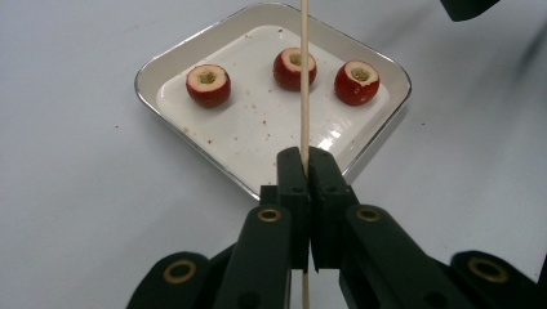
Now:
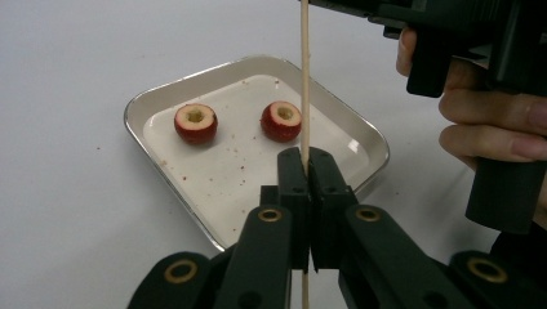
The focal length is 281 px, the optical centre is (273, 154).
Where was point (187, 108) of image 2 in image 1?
[197, 70]
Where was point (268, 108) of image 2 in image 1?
[280, 57]
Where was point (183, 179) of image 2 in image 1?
[209, 143]
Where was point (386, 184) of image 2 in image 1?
[410, 116]
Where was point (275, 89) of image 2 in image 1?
[280, 38]
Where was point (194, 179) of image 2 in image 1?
[219, 141]
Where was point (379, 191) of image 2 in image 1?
[405, 124]
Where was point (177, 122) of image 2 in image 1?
[190, 87]
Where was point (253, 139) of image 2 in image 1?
[269, 92]
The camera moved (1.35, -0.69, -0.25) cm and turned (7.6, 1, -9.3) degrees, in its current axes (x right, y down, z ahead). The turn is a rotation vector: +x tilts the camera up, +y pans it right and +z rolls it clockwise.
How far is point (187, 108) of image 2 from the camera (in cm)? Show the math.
Match in image 1: (197, 70)
Lens distortion: small
Corrected for the turn = (197, 70) rotated by (-7.6, -1, 9.3) degrees = (206, 98)
Parallax in x = 206 - 187 = 19 px
Pixels from centre = 206 - 273 = -67 px
Depth = (focal length * move right - pixels from centre * move ahead) / parallax = (281 * 1.35 - (-67) * (-0.25)) / 19 = (379.35 - 16.75) / 19 = 362.6 / 19 = 19.1 cm
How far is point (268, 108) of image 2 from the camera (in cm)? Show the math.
Match in image 1: (280, 57)
Lens distortion: small
Corrected for the turn = (280, 57) rotated by (-7.6, -1, 9.3) degrees = (287, 99)
Parallax in x = 287 - 268 = 19 px
Pixels from centre = 287 - 273 = 14 px
Depth = (focal length * move right - pixels from centre * move ahead) / parallax = (281 * 1.35 - 14 * (-0.25)) / 19 = (379.35 - (-3.5)) / 19 = 382.85 / 19 = 20.2 cm
